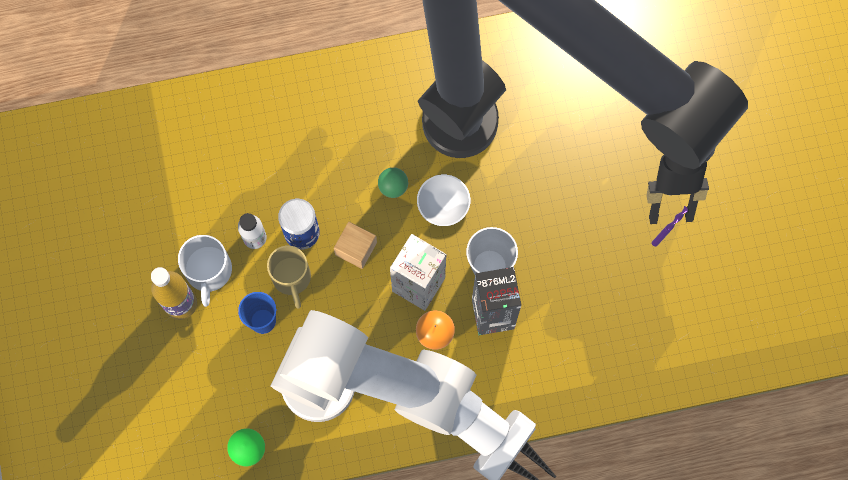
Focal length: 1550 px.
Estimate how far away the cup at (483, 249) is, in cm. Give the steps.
Physical size ≈ 9.3 cm
Edges: (466, 253), (516, 244)
Size in pixels = √((516 − 466)² + (253 − 244)²) = 51 px
Distance from the camera = focal length × physical size ÷ size in pixels = 1550 × 9.3 ÷ 51 = 282.6 cm
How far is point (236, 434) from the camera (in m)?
2.735
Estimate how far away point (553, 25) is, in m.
2.204
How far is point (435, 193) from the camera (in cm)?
289.4
